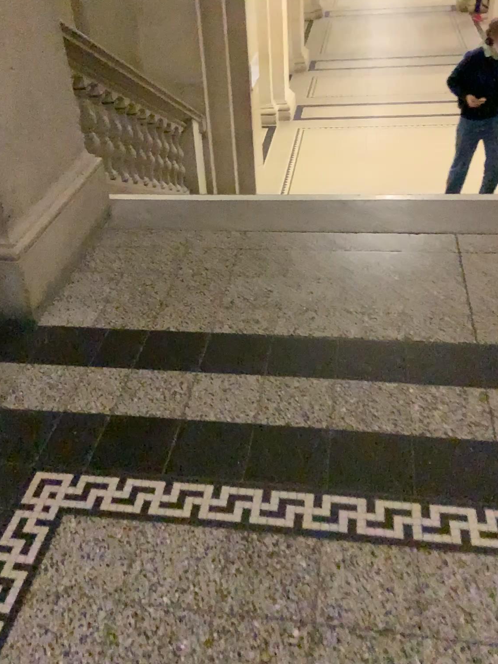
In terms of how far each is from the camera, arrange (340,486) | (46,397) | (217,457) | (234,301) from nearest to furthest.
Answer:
(340,486), (217,457), (46,397), (234,301)

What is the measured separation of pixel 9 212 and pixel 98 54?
1872 millimetres

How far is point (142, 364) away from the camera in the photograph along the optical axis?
209 centimetres

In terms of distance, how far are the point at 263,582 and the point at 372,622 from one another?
0.75 ft

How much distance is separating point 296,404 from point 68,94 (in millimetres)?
1526

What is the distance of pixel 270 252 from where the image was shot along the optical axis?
8.60 ft

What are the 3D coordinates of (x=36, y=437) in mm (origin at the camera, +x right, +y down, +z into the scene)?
(-570, 282, 1878)

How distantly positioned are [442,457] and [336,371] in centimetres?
41

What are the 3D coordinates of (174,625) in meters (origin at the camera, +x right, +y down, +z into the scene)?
(-0.15, 0.58, 1.41)

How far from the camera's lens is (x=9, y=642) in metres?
1.40

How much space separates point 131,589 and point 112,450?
1.39 ft

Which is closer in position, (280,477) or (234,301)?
(280,477)

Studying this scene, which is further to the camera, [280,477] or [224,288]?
[224,288]

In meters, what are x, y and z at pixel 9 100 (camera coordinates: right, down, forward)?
(-0.75, -0.72, 2.14)

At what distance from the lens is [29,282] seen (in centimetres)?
234

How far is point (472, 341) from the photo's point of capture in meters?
2.09

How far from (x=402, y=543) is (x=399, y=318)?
851mm

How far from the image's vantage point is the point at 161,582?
1.49 metres

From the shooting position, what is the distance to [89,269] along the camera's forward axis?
2599 mm

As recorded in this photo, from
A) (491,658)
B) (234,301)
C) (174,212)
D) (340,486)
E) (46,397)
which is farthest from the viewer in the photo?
(174,212)

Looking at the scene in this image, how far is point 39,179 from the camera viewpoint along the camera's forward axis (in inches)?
93.9

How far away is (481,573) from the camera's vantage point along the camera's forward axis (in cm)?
147
